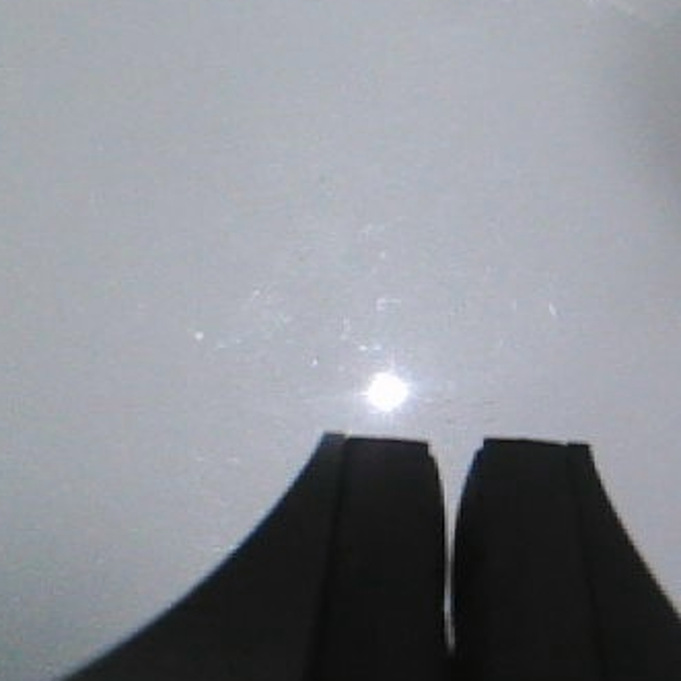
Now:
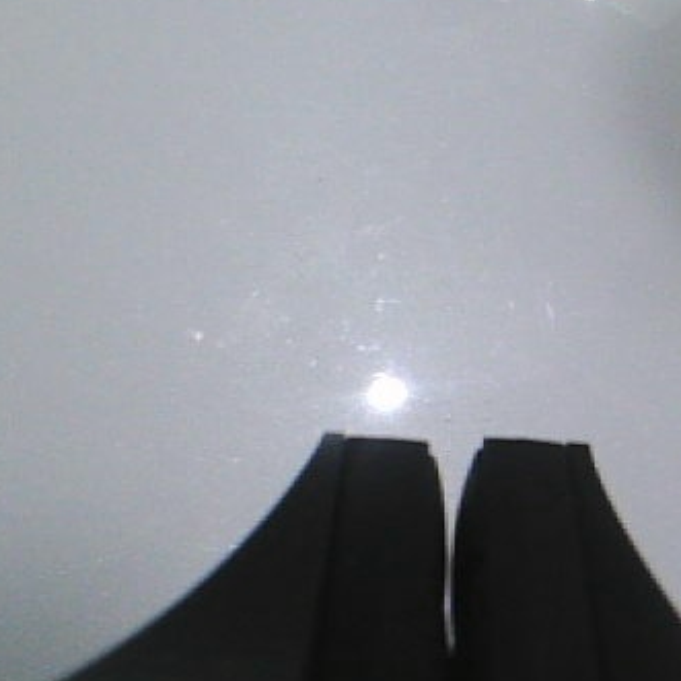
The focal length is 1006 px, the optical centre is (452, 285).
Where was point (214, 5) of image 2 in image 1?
[215, 3]
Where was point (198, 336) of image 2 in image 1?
[199, 336]
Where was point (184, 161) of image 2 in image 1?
[184, 160]
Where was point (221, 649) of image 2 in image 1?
on the gripper
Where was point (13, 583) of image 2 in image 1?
[12, 584]
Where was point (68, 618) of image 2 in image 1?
[68, 619]
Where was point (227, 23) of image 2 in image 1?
[228, 21]
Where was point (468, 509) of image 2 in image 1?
on the gripper
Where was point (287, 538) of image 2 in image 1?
on the gripper
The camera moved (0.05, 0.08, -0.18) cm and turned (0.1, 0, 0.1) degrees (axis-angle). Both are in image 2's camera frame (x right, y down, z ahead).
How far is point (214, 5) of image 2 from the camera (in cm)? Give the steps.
Match in image 1: (215, 3)
Lens distortion: small
Without the rotation = (215, 3) rotated by (-0.1, 0, -0.1) degrees = (215, 5)
Shift in x = 215 - 214 = 1 px, too small to triangulate
Estimated depth ~ 53.3 cm
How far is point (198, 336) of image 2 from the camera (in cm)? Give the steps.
Match in image 1: (199, 336)
Lens distortion: small
Without the rotation = (199, 336) rotated by (-0.1, 0, -0.1) degrees = (199, 338)
Shift in y = 338 - 336 = 2 px, too small to triangulate
Estimated depth ~ 40.2 cm
